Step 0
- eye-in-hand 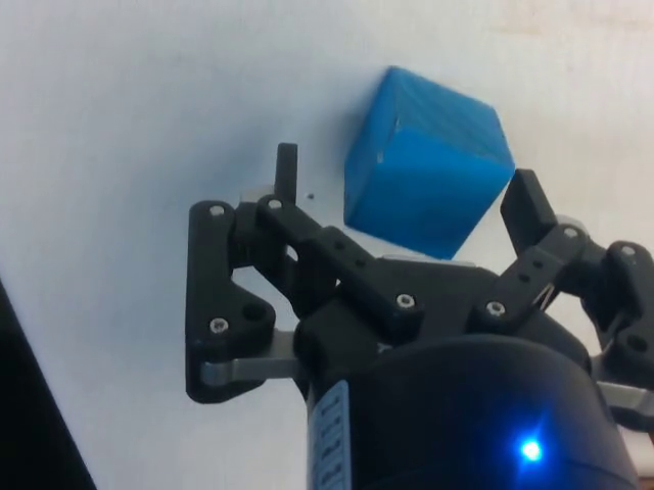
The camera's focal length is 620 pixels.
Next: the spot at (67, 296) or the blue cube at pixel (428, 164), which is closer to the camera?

blue cube at pixel (428, 164)

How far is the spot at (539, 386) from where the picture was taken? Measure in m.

0.112

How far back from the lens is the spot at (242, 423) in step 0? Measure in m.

0.420

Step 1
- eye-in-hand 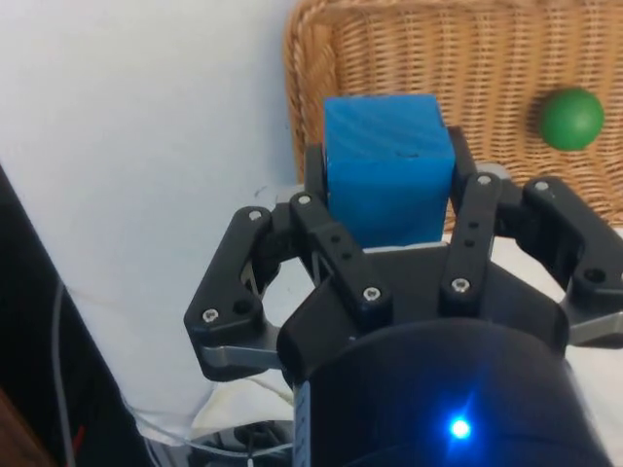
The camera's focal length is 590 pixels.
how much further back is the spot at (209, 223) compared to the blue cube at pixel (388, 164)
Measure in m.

0.365

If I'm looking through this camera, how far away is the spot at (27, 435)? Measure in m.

0.921

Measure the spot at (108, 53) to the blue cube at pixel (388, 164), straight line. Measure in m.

0.338

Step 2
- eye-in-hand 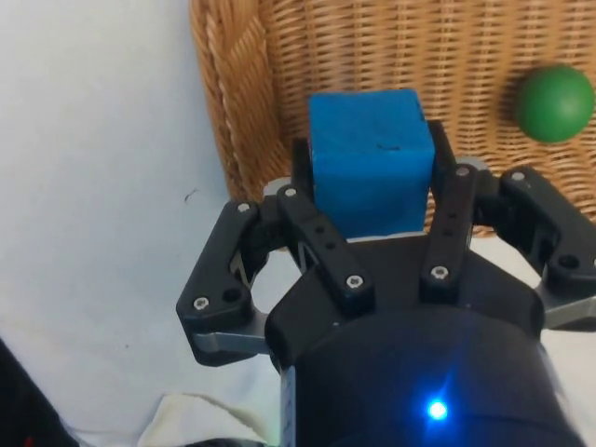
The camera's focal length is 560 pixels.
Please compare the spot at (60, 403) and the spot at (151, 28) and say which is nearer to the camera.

spot at (151, 28)

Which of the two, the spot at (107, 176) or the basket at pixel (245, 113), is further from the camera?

spot at (107, 176)

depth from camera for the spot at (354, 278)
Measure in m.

0.136

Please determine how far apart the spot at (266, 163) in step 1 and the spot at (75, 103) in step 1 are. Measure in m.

0.160

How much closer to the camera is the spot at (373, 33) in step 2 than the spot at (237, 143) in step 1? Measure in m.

0.166

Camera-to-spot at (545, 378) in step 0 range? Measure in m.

0.114

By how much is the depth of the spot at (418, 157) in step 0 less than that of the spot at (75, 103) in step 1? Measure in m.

0.259

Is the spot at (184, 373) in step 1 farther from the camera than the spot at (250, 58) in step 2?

yes

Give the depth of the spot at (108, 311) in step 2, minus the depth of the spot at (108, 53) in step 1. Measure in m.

0.076

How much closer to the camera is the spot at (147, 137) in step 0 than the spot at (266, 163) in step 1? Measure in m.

0.226

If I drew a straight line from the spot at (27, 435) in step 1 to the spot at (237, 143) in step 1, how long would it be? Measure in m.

0.683

